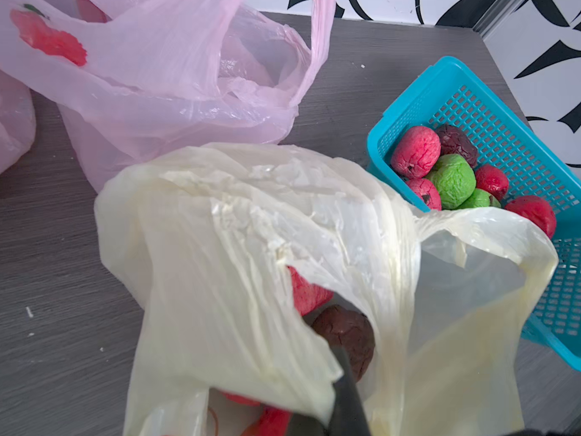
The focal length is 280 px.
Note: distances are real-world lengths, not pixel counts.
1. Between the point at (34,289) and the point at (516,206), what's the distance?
about 56.1 cm
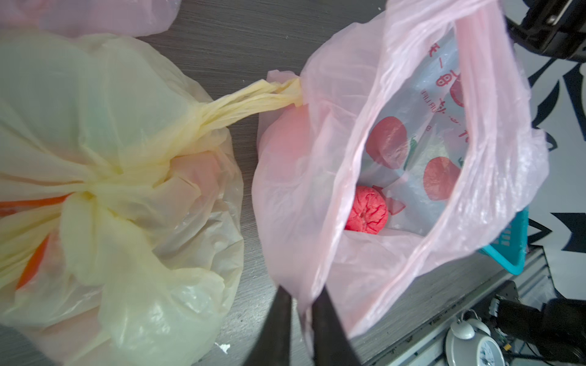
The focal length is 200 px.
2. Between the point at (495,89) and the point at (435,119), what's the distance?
about 11.8 cm
